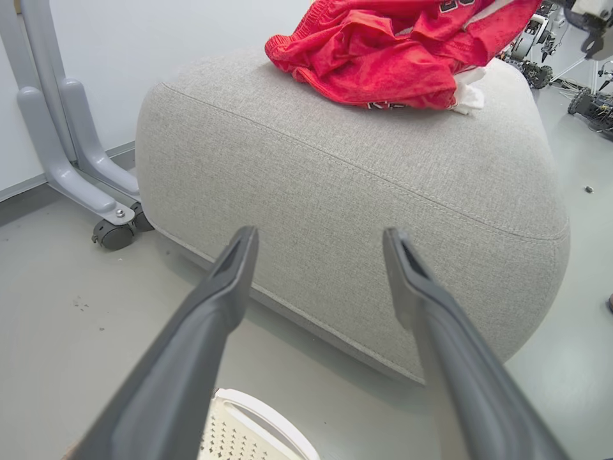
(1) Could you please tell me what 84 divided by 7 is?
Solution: It's 12.
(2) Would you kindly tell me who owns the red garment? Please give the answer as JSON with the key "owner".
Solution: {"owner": "can't tell from the photo"}
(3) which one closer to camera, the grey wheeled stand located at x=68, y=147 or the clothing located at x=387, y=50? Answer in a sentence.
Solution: That would be the clothing.
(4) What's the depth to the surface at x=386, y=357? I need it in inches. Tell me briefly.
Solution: Depth: 14.7 in.
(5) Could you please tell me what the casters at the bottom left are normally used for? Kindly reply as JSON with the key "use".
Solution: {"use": "letting the stand they are attached to roll across the floor"}
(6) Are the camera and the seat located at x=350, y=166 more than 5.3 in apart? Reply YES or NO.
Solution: YES
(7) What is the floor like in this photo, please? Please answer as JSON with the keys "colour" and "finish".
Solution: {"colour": "grey", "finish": "smooth"}
